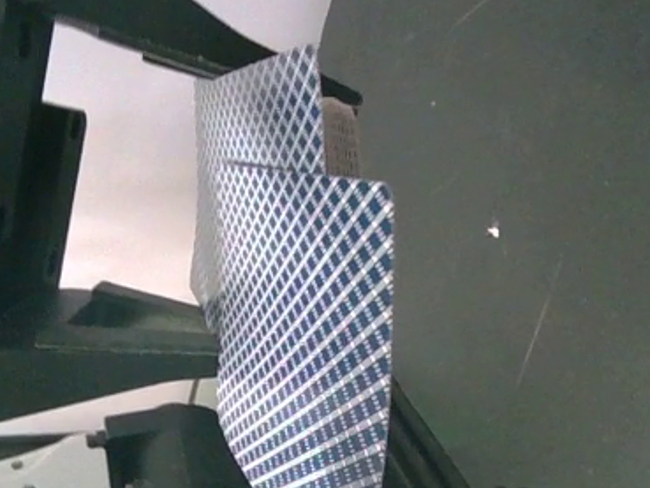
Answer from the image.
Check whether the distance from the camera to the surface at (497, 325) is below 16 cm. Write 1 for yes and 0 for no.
0
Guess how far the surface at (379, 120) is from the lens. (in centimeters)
43.1 cm
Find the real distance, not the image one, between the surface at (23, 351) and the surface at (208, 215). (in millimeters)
53 mm
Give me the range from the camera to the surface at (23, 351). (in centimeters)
14.5 cm
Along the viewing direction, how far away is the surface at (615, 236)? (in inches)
10.5 in
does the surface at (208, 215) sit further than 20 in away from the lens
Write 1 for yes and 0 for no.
0
